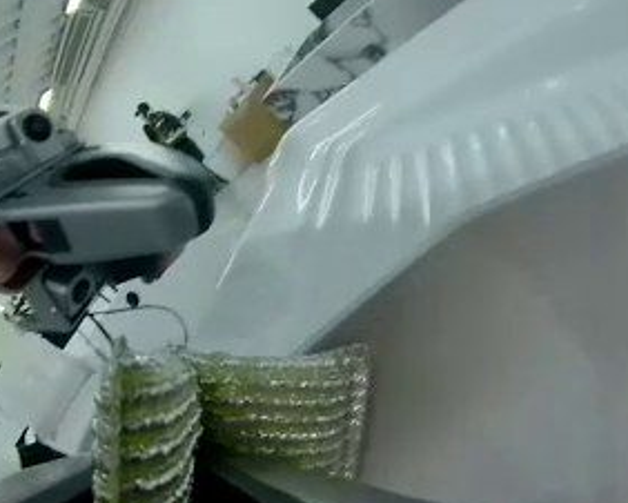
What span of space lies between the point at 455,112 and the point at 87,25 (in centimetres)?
447.4

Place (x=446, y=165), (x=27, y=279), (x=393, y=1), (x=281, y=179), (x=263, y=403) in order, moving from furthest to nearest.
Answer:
(x=393, y=1)
(x=281, y=179)
(x=446, y=165)
(x=27, y=279)
(x=263, y=403)

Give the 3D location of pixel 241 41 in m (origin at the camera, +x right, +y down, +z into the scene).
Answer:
(-0.629, -2.359, 3.473)

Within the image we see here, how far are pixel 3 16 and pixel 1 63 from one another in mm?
595

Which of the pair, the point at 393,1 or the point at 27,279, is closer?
the point at 27,279

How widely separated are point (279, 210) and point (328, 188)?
42 mm

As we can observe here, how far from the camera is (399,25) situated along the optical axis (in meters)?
0.542

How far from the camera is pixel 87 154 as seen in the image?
0.155 meters

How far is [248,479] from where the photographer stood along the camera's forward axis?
2.89 inches

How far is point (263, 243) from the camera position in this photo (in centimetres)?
25.9

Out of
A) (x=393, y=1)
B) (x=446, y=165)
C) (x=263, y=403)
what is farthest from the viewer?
(x=393, y=1)

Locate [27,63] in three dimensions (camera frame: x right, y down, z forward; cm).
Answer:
(-267.3, -209.9, 236.6)

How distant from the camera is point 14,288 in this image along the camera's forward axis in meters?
0.139

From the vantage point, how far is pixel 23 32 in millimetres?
2085

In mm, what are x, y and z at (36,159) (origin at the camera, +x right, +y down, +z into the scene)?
(-139, -54, 133)

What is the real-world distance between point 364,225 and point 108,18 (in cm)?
448.8

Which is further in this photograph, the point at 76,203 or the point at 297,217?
the point at 297,217

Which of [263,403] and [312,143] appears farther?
[312,143]

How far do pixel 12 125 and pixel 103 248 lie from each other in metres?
0.091

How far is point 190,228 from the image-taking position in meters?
0.130

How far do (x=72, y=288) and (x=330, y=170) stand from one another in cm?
21.1

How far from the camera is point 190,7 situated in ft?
10.489

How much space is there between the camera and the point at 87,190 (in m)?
0.119
